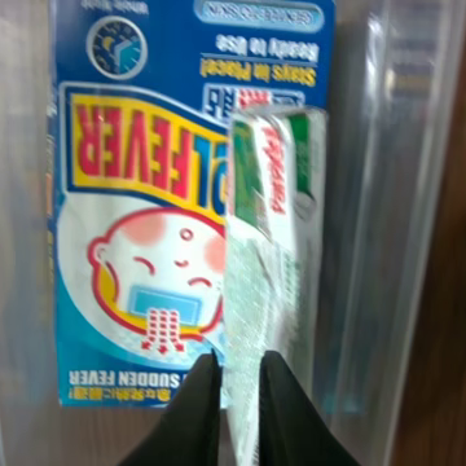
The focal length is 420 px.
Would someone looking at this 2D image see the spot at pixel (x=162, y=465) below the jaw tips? yes
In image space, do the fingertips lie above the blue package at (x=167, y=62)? no
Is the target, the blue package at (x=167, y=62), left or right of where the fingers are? left
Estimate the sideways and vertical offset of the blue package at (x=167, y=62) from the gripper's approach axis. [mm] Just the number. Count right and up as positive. (-27, 64)
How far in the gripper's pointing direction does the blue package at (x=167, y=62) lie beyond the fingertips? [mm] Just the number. 91
